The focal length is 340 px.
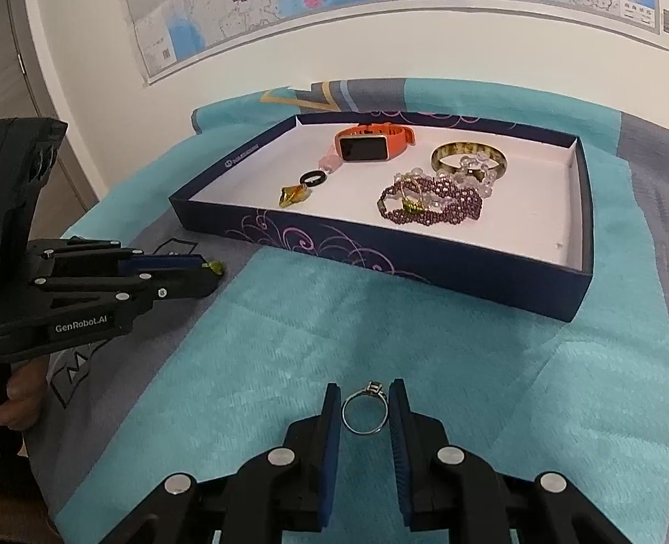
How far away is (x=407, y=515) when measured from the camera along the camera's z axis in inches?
2.43

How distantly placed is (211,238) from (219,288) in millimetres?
63

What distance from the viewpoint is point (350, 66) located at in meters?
0.40

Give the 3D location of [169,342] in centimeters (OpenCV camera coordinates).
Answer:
(-9.9, 3.9, 17.9)

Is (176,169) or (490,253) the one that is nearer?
(490,253)

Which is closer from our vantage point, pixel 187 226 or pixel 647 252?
pixel 647 252

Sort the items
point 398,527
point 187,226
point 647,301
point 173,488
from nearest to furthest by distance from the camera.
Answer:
point 173,488 < point 398,527 < point 647,301 < point 187,226

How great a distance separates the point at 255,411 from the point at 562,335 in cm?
14.3

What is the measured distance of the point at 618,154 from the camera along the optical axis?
0.819 feet

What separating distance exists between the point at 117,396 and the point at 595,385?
0.800ft

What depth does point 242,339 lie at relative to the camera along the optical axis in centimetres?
16.9

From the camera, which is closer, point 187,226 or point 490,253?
point 490,253

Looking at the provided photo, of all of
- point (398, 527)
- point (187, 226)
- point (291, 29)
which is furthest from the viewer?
point (291, 29)

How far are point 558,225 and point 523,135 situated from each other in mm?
110

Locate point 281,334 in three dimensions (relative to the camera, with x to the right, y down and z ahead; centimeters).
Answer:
(-2.7, 3.1, 16.5)

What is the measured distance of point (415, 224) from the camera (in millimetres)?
205

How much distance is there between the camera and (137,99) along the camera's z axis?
683 mm

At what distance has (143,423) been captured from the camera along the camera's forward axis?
0.461 feet

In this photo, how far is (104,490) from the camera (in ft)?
0.37

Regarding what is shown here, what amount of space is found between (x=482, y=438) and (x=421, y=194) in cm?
15.4

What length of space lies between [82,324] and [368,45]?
0.43 metres

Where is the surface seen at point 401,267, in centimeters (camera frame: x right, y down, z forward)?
(3.4, -0.2, 17.0)

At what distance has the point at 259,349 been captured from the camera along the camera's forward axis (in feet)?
0.53
